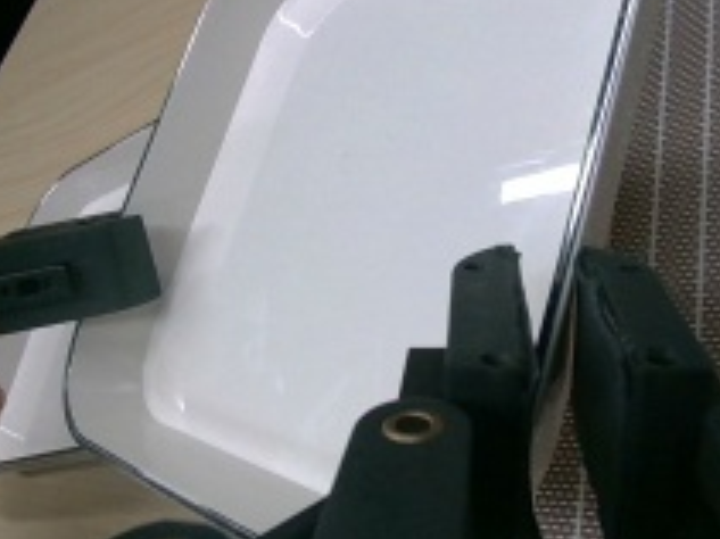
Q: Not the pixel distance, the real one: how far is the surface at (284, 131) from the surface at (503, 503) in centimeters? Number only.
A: 15.0
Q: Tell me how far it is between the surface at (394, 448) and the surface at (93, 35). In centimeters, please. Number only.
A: 55.5
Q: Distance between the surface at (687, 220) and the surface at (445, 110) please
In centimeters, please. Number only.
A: 6.7
